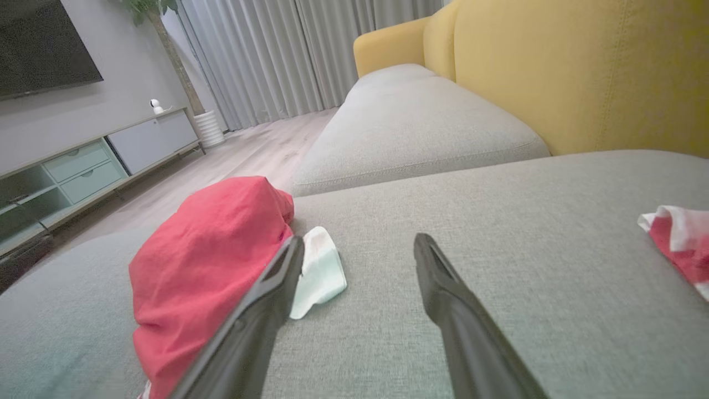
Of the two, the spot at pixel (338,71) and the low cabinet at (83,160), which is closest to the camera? The low cabinet at (83,160).
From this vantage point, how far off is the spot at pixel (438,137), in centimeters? 56.6 cm.
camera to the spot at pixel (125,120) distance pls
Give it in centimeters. 235.4 cm.
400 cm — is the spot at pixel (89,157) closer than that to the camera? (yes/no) Yes.
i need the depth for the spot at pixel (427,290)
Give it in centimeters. 8.6 cm.
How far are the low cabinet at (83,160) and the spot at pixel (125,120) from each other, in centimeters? 83.3 cm.
